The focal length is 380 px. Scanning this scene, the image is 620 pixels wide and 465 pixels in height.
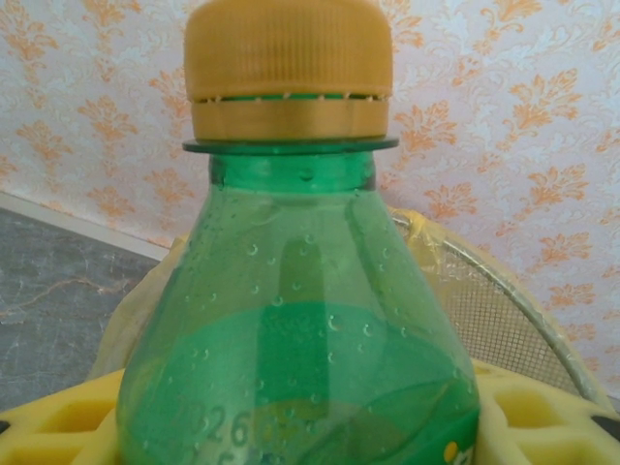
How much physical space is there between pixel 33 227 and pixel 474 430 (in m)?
0.54

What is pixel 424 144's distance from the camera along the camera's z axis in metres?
0.35

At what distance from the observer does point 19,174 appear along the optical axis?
0.46m

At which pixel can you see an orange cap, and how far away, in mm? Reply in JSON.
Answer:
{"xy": [289, 68], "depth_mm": 63}

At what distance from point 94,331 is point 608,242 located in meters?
0.56

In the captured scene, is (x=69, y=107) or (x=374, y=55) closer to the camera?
(x=374, y=55)

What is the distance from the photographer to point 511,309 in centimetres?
24.7

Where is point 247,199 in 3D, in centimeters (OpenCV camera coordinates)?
(-1.0, -0.6, 6.9)

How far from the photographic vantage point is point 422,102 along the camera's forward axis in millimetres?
319

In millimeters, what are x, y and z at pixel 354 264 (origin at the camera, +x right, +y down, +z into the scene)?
(8, 5, 66)

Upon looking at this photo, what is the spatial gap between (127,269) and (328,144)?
46.2 cm

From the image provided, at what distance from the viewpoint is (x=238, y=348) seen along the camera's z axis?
60mm

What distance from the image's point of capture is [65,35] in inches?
12.79

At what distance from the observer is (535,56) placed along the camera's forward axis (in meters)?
0.28

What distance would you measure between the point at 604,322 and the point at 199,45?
61.5cm

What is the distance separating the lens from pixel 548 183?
35.7 cm

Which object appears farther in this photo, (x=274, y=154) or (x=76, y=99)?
(x=76, y=99)

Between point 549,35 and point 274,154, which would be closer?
point 274,154
